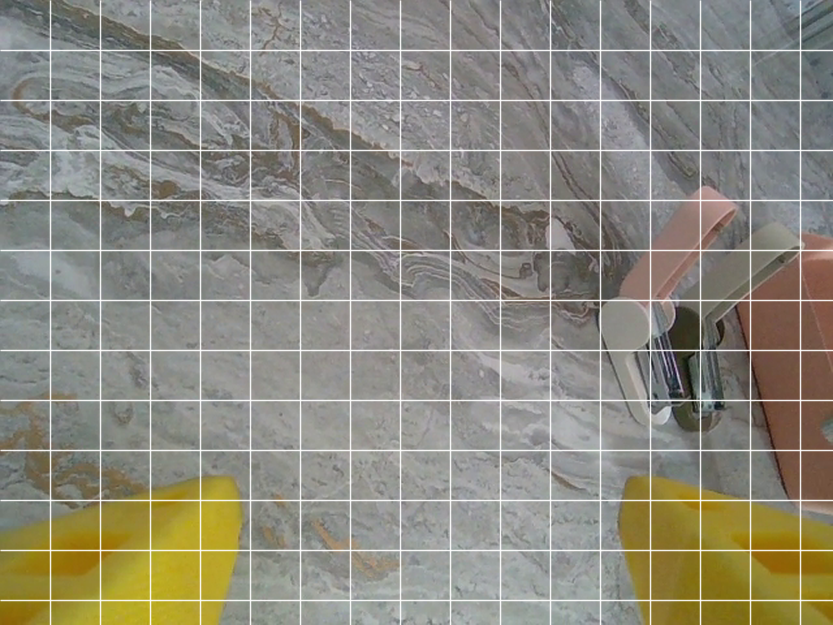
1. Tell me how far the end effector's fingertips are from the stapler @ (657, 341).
about 0.183 m
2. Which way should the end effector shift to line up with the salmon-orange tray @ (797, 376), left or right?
right
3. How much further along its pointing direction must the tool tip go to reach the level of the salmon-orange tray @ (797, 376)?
about 0.198 m
